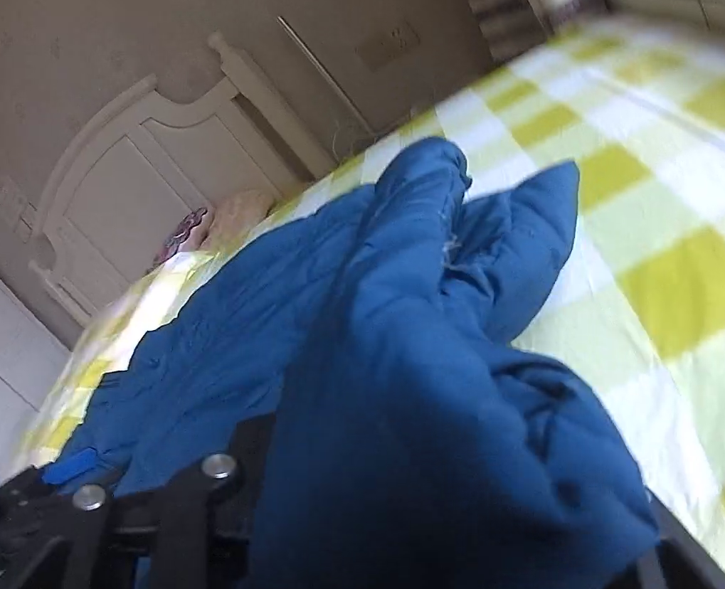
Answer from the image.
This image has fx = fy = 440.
1. Distance of the sheet at (720, 247) from the lens?
0.147 m
2. depth from camera for the spot at (662, 447)
0.117 m
3. how far away is the spot at (563, 354) from the camera in this shot
0.176 m
4. How far into the scene is the spot at (317, 200), counting from the camera?
0.557 m
5. depth from camera for the spot at (102, 93)
1.241 m
6. Depth-wise, the spot at (163, 290) or the spot at (25, 397): which comes first?
the spot at (163, 290)
7. what depth is the spot at (572, 48) at
0.416 m
